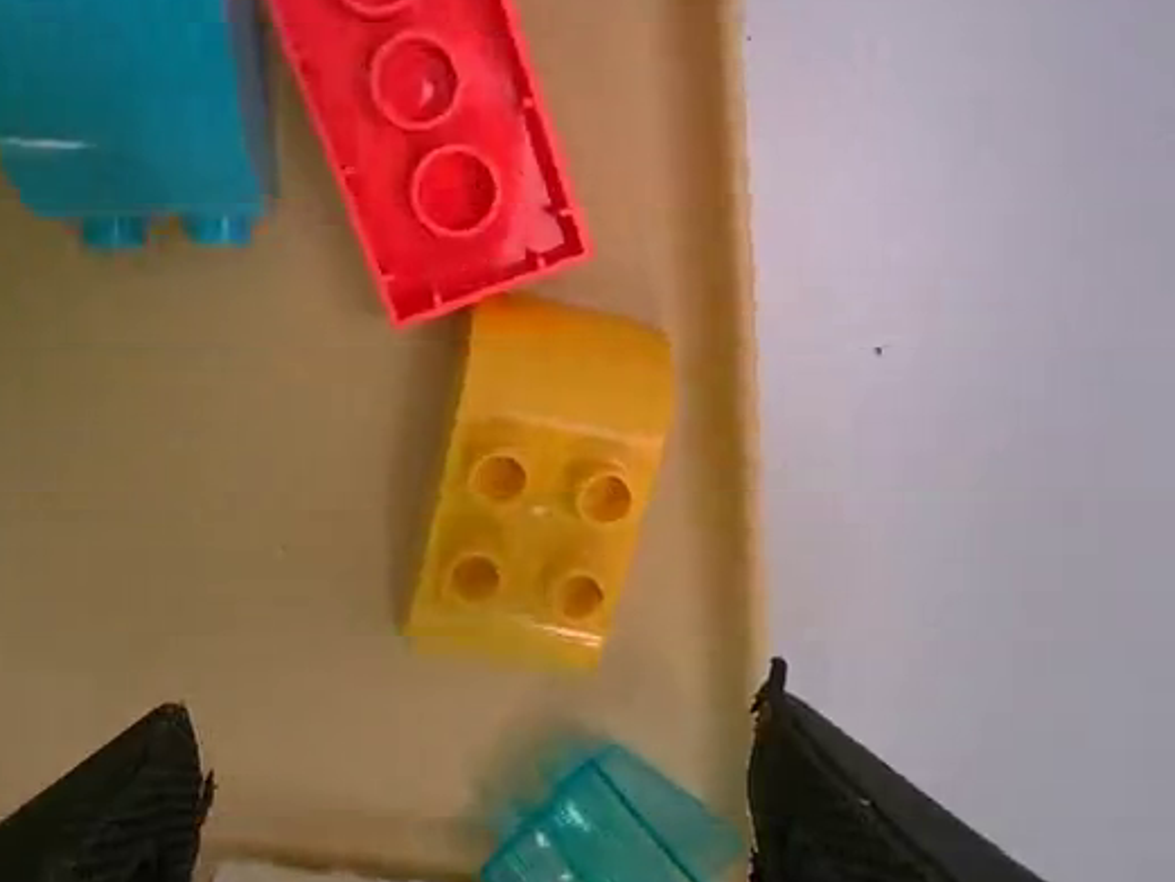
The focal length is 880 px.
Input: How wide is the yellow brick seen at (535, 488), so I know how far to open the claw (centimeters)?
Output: 3.1 centimeters wide.
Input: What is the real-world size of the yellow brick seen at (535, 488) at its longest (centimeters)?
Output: About 5.7 centimeters, I think.
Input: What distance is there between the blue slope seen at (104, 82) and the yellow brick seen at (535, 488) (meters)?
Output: That's roughly 0.078 meters.
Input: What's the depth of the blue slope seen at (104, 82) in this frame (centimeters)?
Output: Depth: 10.5 centimeters.
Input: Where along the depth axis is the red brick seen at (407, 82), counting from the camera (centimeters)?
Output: Depth: 12.2 centimeters.
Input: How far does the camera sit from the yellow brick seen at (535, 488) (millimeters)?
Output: The depth is 132 millimeters.
